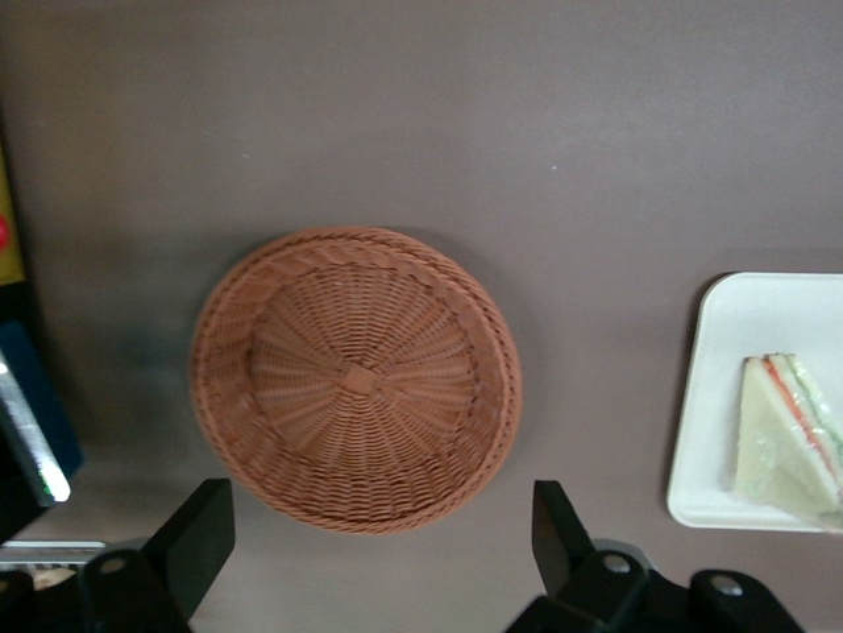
Q1. distance from camera to the sandwich @ [788, 435]? Reply in plain English.
A1. The camera is separated from the sandwich @ [788, 435] by 491 millimetres.

Q2. What is the distance between the round brown wicker basket @ [356, 372] and the sandwich @ [788, 435], measured point to point? Reply in plain English.
A2. Going straight from the round brown wicker basket @ [356, 372] to the sandwich @ [788, 435] covers 421 millimetres.

Q3. Does a 680 millimetres opening suffice to grasp the round brown wicker basket @ [356, 372] across its width? Return a boolean.
A3. True

Q4. Quick one: depth of the round brown wicker basket @ [356, 372]? Reply in plain English.
A4. In this image, the depth of the round brown wicker basket @ [356, 372] is roughly 479 millimetres.

